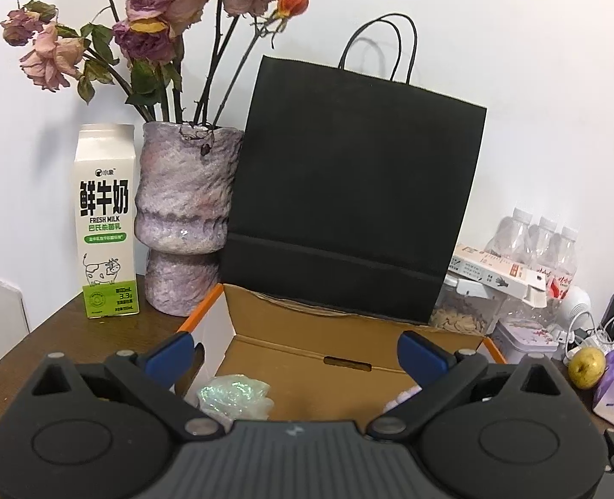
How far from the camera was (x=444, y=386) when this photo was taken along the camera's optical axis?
0.07 m

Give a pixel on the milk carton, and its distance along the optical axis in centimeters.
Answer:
(105,222), 31.0 centimeters

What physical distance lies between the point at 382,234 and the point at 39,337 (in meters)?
0.42

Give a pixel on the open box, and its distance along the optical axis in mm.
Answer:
[310,333], 362 mm

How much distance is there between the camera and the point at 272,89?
12.07 inches

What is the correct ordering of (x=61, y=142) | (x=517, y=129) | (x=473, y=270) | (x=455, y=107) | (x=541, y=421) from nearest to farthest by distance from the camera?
(x=541, y=421), (x=455, y=107), (x=473, y=270), (x=517, y=129), (x=61, y=142)

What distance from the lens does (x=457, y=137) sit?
0.30 m

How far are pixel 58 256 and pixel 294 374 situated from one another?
53.2 cm

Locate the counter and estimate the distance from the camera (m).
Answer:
[63,346], 0.273 m

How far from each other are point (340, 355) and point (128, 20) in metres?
0.42

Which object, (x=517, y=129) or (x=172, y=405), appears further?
(x=517, y=129)

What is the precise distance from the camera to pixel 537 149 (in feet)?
1.32

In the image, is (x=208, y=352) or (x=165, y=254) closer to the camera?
(x=208, y=352)

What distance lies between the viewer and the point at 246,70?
39.5cm

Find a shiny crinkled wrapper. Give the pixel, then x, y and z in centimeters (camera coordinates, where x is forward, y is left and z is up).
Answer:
(234, 397), at (21.8, 5.4, -11.2)

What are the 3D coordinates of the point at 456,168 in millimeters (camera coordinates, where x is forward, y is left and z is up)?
(310, -161, 88)

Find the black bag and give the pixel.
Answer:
(349, 192)

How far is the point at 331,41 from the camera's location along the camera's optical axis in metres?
0.38

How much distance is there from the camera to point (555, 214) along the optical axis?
0.43 meters

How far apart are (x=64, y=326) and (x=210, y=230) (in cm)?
22.7

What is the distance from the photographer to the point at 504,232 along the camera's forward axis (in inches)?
17.18

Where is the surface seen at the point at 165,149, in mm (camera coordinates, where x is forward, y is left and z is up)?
(310, 153, 109)
